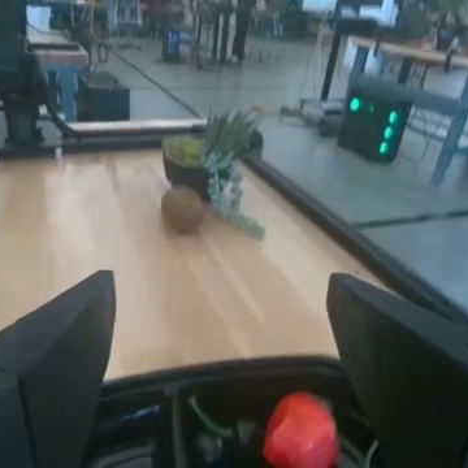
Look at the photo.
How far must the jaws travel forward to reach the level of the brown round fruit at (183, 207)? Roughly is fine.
0.39 meters
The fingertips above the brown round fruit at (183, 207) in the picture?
no
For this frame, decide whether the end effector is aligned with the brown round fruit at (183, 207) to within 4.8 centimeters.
no
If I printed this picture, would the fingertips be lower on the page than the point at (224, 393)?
no
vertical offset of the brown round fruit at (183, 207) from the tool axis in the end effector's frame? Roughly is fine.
down by 0.09 meters
